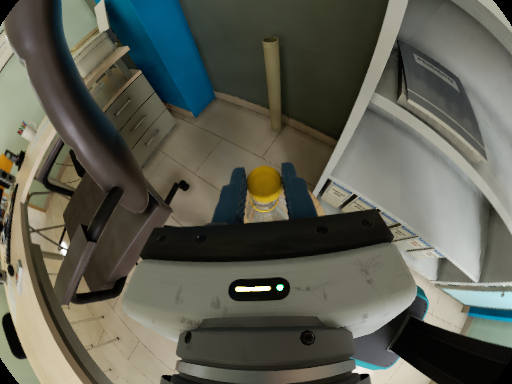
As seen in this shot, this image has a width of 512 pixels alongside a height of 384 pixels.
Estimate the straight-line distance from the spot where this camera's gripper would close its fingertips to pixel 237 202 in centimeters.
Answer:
5.5

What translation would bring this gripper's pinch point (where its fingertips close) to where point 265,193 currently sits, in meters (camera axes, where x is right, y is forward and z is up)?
(0.001, -0.011, -0.017)

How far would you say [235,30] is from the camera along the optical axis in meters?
0.631

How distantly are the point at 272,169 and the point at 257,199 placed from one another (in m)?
0.029

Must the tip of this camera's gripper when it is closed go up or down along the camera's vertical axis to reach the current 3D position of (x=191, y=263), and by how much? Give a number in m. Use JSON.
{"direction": "down", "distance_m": 0.043}

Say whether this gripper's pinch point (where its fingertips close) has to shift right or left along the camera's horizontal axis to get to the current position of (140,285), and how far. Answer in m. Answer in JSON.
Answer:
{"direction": "left", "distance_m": 0.051}

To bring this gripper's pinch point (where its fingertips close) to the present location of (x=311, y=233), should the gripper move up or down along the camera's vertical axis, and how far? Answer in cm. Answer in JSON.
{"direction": "down", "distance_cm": 3.2}

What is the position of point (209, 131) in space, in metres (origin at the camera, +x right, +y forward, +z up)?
(-0.313, 1.166, 0.407)

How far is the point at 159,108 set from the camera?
986 millimetres

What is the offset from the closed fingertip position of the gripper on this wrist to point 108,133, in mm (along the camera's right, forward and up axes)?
(-321, 126, 109)

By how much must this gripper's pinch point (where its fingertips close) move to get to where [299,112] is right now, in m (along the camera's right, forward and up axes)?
(0.239, 0.790, 0.433)

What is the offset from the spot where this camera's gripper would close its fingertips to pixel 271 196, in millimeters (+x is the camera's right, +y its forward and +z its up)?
(6, -12, -19)

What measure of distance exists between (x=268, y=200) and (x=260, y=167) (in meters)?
0.030

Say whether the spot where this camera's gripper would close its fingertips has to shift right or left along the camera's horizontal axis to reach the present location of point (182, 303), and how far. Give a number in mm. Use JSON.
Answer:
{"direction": "left", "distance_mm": 31}

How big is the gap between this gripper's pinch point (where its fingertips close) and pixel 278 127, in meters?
0.981

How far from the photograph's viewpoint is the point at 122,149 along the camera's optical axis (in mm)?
338

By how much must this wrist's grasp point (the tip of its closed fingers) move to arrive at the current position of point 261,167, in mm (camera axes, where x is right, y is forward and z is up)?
(-2, -3, 6)

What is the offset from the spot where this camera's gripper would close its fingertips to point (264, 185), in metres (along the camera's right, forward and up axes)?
(0.000, -0.009, -0.010)

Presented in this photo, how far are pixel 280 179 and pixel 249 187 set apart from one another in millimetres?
27

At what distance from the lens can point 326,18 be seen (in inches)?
15.58
